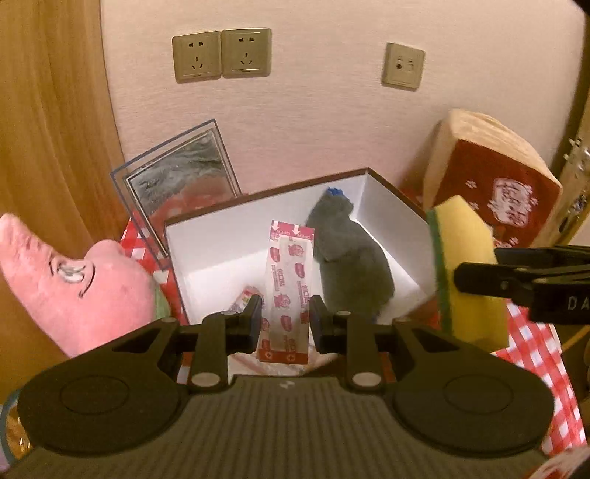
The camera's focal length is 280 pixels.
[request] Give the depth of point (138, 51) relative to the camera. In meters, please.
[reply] Roughly 0.36 m from the viewpoint.
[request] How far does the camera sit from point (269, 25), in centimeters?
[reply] Looks like 37 cm.
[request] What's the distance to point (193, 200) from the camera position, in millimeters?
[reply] About 441 mm.
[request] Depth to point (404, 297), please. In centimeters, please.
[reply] That's 40 cm.
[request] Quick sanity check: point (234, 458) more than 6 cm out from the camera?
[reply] No
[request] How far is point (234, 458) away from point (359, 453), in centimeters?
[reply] Roughly 2 cm in a straight line.
